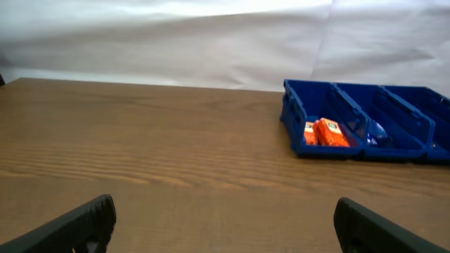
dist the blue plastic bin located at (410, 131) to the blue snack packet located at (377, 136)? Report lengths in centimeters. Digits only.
5
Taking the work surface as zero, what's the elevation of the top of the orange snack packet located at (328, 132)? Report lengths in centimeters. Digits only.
5
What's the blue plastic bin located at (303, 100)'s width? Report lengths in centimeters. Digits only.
15
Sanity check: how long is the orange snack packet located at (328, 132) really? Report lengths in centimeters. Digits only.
5
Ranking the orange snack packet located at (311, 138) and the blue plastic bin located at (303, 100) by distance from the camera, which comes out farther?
blue plastic bin
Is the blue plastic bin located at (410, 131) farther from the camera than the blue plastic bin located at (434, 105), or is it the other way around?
blue plastic bin located at (434, 105)
